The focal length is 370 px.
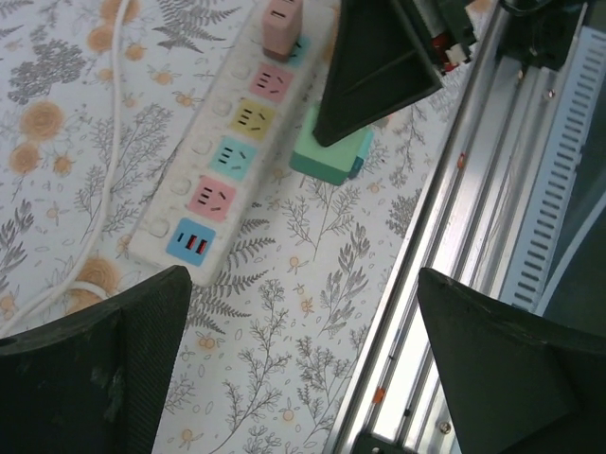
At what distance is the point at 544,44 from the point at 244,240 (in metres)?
0.379

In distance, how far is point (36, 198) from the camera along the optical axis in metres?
0.355

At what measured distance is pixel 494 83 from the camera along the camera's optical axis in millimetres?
396

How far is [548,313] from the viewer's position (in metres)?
0.349

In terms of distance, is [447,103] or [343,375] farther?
[447,103]

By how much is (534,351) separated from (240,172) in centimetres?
29.0

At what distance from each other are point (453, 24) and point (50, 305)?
0.381 meters

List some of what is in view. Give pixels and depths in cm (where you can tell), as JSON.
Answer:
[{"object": "pink plug", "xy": [282, 24], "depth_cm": 31.1}, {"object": "metal rail", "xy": [454, 217], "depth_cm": 36.5}, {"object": "white cable", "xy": [115, 141]}, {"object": "flowered cloth", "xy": [312, 284], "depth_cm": 34.8}, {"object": "power strip", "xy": [203, 141], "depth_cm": 33.8}]

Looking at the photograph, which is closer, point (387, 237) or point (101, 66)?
point (387, 237)

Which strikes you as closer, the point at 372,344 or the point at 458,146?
the point at 372,344

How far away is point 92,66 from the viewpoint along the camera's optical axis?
383 mm

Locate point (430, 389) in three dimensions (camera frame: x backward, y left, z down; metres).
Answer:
(-0.334, -0.119, 0.147)

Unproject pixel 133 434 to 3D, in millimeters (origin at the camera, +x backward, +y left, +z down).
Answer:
(-100, 46, 57)

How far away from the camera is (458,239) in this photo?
1.186 feet

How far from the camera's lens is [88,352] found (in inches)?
3.12

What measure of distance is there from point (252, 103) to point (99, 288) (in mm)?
221

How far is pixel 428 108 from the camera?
1.266ft

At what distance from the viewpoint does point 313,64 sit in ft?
1.194
